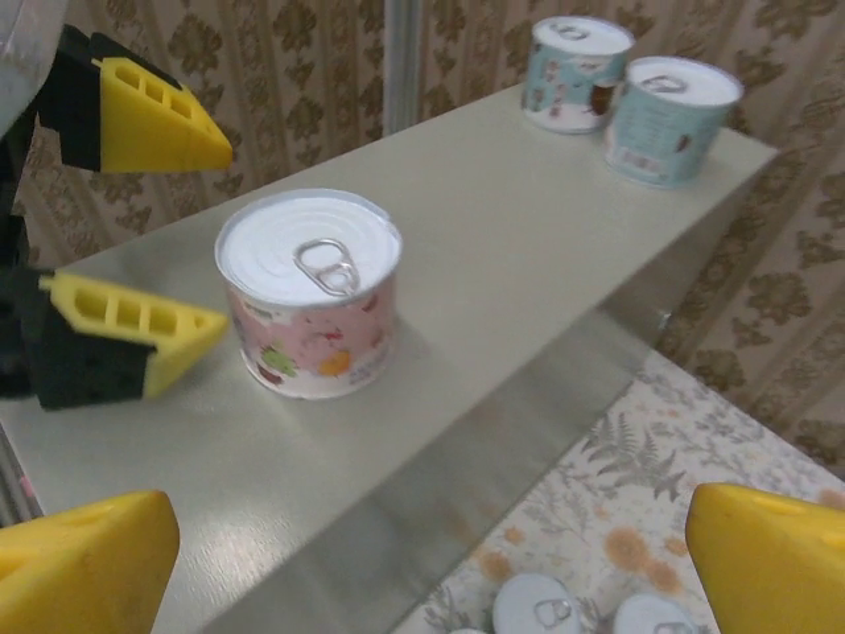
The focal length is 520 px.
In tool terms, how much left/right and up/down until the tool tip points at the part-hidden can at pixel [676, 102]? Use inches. You point straight at the part-hidden can at pixel [676, 102] after moving 6.4 inches right and 2.3 inches up.
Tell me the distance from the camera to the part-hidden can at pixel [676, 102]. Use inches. The distance from the camera to the part-hidden can at pixel [676, 102] is 12.9 inches.
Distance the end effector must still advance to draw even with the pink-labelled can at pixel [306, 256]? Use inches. The along-axis distance from the fingertips to the pink-labelled can at pixel [306, 256] works out to 5.1 inches.
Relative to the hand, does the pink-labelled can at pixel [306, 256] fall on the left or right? Measured against the claw, the pink-labelled can at pixel [306, 256] lies left.
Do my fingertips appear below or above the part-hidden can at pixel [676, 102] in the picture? In the picture, the fingertips are below the part-hidden can at pixel [676, 102].
